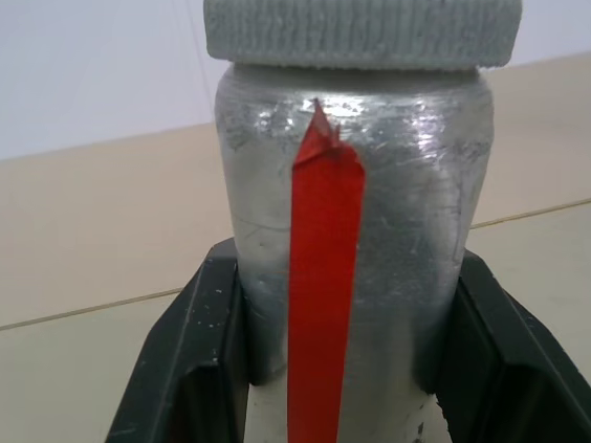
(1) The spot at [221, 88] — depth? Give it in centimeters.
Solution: It's about 6.4 centimeters away.
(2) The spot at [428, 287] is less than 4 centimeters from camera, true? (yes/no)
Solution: No
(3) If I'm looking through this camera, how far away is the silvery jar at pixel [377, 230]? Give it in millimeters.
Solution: Approximately 58 millimeters.
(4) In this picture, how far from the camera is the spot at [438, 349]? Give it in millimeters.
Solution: It's about 72 millimeters away.
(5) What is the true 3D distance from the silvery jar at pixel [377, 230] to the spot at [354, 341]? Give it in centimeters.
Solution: Around 1.9 centimeters, point to point.
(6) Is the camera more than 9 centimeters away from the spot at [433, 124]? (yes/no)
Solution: No
